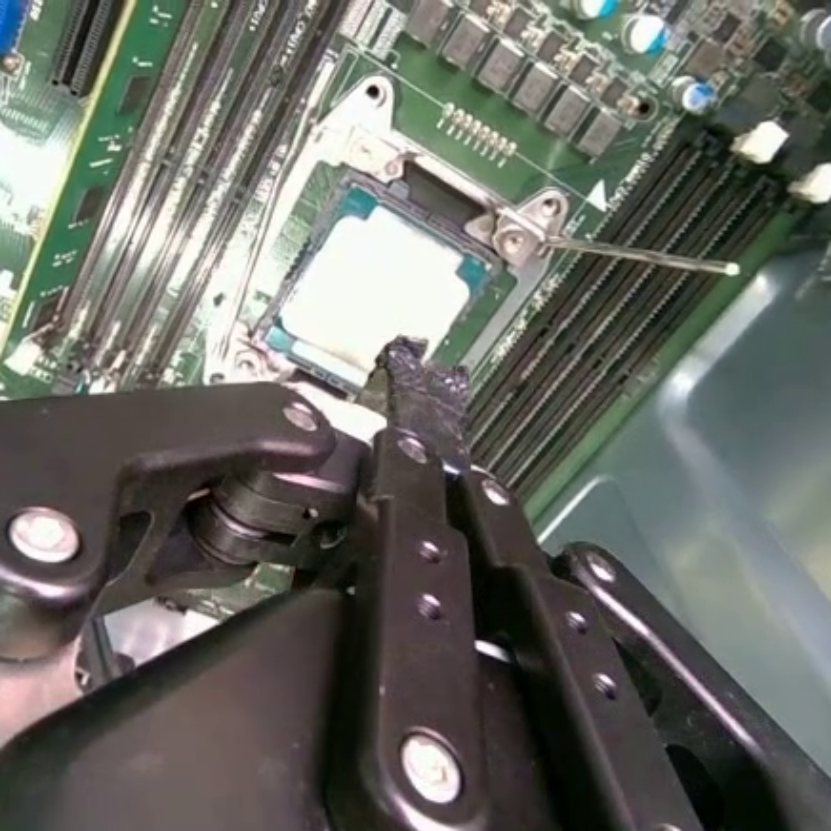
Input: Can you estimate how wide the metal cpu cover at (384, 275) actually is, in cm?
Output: 4.5cm
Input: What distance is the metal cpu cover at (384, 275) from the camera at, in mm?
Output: 208mm
